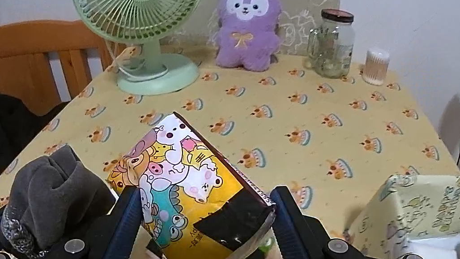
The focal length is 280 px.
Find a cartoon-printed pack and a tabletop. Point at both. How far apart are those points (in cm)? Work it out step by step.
Cartoon-printed pack: at (195, 198), depth ≈ 10.7 cm
Tabletop: at (364, 137), depth ≈ 37.7 cm
Offset across the image ≈ 25.0 cm
Depth offset = 37.7 - 10.7 = 27.0 cm
Distance = √(offset across the image² + depth offset²) = √(25.0² + 27.0²) = 36.8 cm
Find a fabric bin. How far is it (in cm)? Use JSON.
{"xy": [432, 205], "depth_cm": 18.1}
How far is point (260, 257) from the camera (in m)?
0.218
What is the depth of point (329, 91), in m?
0.499
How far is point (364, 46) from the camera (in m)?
0.603
